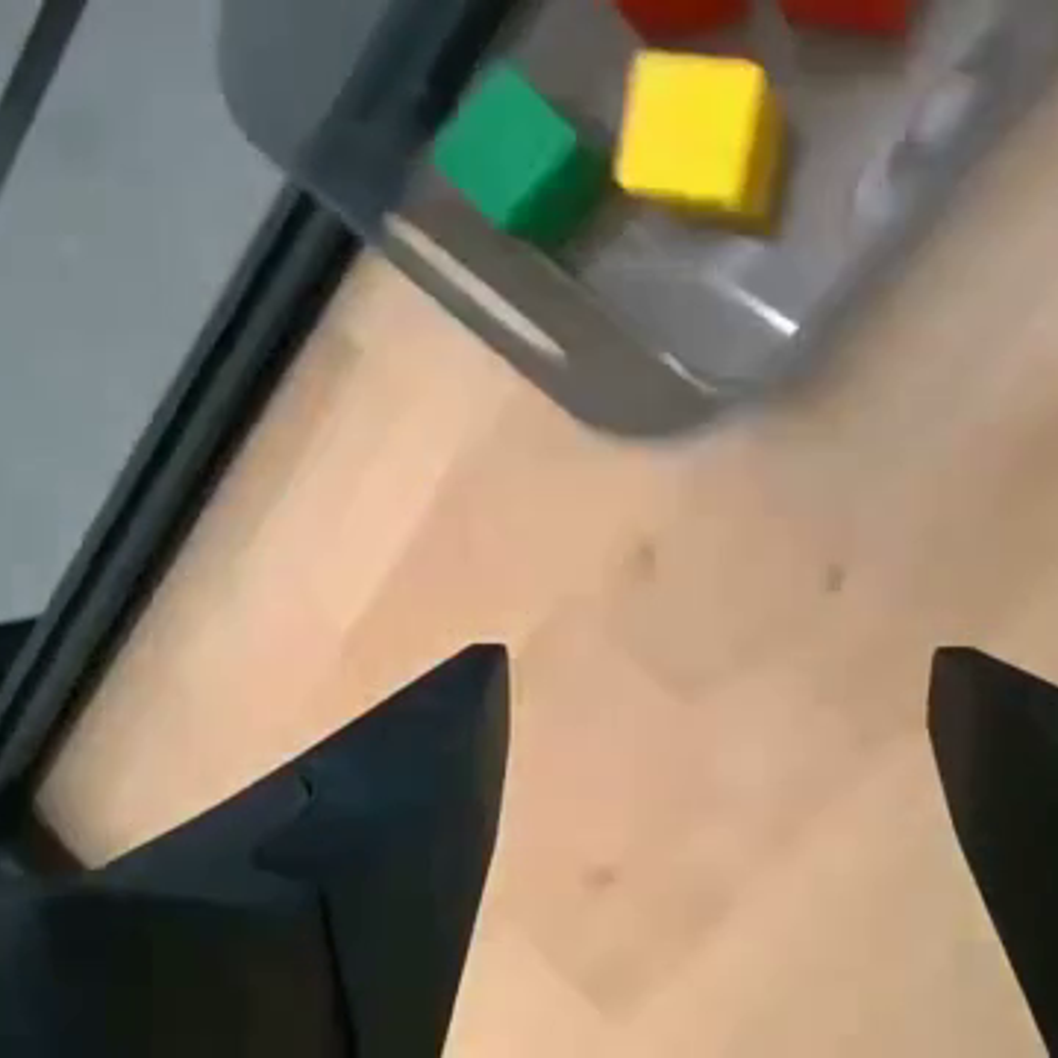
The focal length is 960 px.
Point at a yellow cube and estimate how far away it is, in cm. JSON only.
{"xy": [697, 151], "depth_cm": 21.4}
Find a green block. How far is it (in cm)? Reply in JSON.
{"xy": [515, 160], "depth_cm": 22.9}
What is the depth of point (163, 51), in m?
1.179
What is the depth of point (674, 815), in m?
0.270
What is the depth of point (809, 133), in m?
0.239
